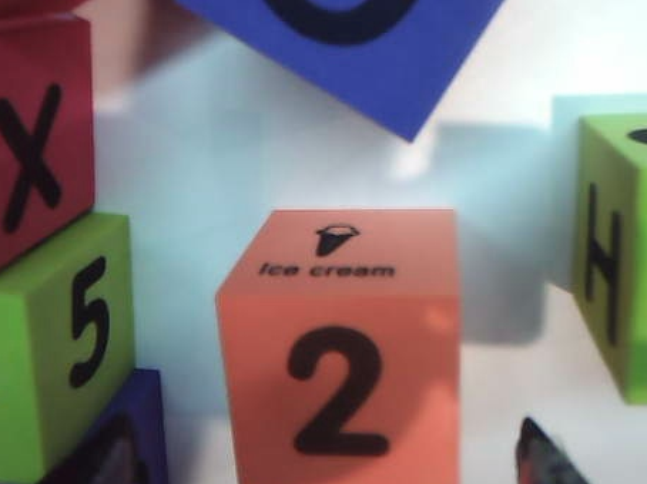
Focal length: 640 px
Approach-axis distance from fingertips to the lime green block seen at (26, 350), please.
about 3.8 centimeters

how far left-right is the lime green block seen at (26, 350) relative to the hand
6.7 centimeters to the left

